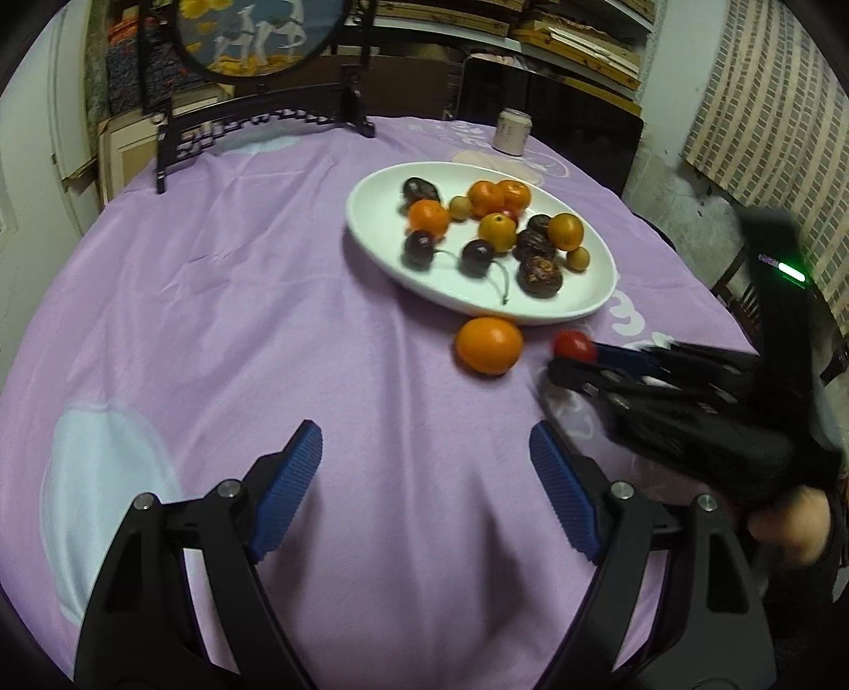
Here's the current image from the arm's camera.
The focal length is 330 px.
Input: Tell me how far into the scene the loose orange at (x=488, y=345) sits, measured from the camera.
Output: Roughly 18.7 cm from the viewpoint.
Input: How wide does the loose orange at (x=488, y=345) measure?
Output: Close to 4.1 cm.
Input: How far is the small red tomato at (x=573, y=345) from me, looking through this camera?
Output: 18.3 cm.
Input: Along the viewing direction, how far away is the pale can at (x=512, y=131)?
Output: Around 51.5 cm.
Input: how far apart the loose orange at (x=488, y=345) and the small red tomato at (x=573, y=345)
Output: It's about 5.3 cm.
